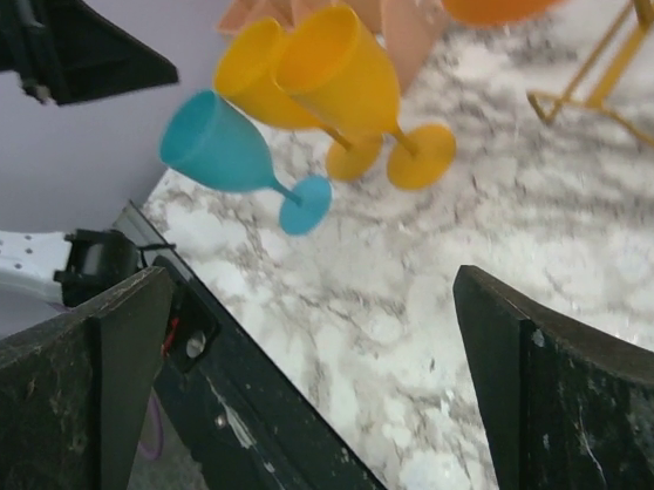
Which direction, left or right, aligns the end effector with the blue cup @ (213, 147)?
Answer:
Left, judging by the image.
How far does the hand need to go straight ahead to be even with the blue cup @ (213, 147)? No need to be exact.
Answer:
24 cm more.
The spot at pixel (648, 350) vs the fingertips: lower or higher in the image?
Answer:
In the image, the spot at pixel (648, 350) appears lower than the fingertips.
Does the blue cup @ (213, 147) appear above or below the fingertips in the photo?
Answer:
The blue cup @ (213, 147) appears above the fingertips in the photo.
